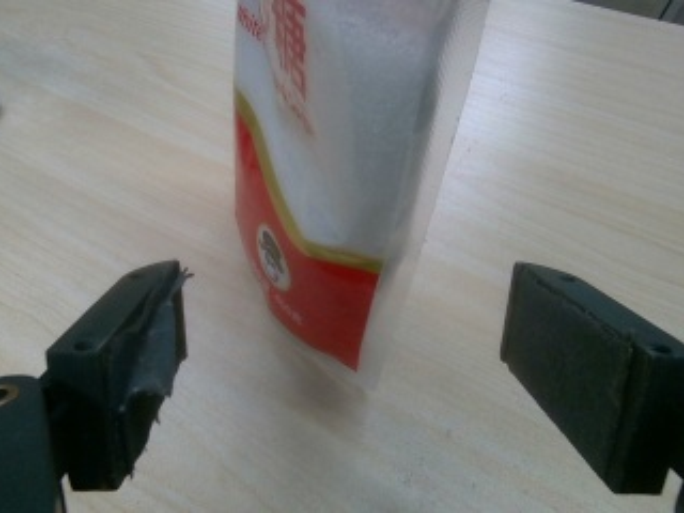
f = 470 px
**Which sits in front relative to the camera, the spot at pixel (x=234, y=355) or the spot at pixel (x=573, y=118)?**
The spot at pixel (x=234, y=355) is closest.

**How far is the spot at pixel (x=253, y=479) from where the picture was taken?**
The depth is 5 inches.

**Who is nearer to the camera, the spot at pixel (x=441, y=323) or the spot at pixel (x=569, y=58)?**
The spot at pixel (x=441, y=323) is the nearer one.

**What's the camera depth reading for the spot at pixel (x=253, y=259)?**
6 inches from the camera.

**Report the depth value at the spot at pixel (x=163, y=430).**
6 inches or so.

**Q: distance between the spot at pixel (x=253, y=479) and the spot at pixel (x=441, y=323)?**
Looks like 4 inches.

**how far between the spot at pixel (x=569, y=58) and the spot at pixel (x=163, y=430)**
The distance is about 15 inches.

